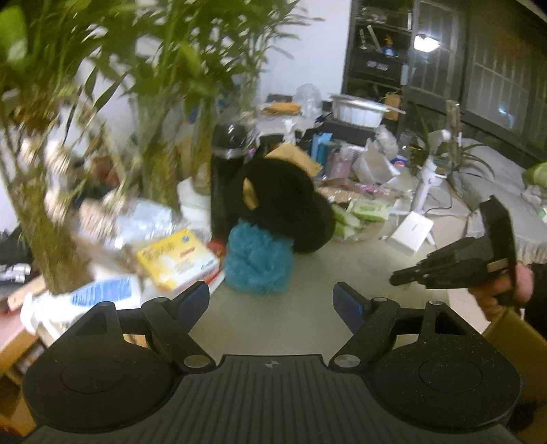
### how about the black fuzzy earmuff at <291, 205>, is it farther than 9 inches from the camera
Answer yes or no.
Yes

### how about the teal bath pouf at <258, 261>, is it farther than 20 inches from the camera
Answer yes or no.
No

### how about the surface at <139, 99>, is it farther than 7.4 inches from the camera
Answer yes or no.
Yes

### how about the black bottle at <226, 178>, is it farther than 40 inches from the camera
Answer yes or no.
No

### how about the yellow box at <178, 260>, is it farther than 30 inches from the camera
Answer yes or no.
No

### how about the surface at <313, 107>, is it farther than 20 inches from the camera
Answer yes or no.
Yes

